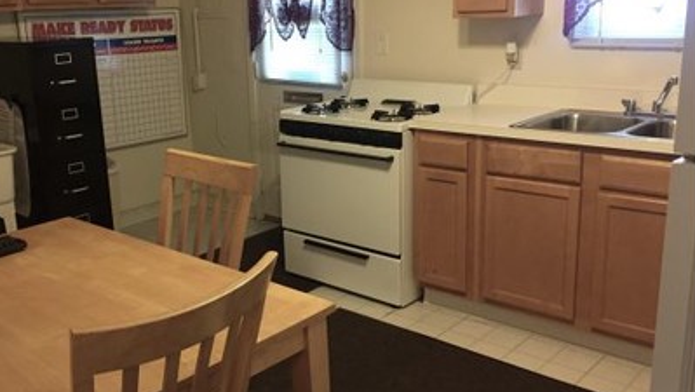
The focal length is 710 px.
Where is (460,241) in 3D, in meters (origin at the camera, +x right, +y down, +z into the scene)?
(0.49, 0.20, 3.15)

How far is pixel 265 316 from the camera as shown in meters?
1.50

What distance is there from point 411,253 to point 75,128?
6.31 ft

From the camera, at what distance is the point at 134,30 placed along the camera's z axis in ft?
15.1

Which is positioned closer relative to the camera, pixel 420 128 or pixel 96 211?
pixel 420 128

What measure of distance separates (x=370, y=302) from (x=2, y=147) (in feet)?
6.69

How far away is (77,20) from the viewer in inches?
168

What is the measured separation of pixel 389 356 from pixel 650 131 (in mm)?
1349

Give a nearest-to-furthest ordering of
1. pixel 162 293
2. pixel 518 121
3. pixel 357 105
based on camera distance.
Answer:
1. pixel 162 293
2. pixel 518 121
3. pixel 357 105

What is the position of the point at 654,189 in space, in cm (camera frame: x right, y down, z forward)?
(105, -3, 259)

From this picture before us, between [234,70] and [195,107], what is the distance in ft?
1.66

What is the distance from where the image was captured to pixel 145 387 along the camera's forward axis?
1206mm

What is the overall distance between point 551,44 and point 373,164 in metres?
0.96

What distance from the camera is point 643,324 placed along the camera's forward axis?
2735mm

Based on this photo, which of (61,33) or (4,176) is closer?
(4,176)

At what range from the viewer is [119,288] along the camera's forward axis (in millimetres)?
1650

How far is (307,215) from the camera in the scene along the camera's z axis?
3.56 meters

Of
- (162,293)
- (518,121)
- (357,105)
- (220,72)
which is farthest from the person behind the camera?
(220,72)

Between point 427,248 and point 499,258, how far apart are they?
34 cm

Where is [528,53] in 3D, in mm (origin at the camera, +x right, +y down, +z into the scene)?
(828, -658, 3373)

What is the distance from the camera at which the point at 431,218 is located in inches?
126

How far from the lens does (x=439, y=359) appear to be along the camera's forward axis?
2.87 metres

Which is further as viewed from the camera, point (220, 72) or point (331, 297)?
point (220, 72)
